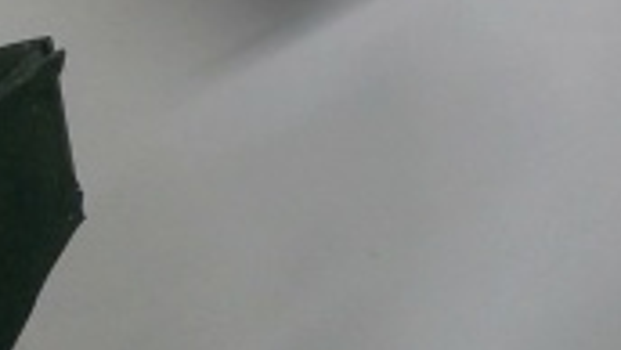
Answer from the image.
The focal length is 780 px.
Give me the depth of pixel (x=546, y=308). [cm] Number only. 17.5
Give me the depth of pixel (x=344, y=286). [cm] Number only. 16.8
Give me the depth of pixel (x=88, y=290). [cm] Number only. 15.8
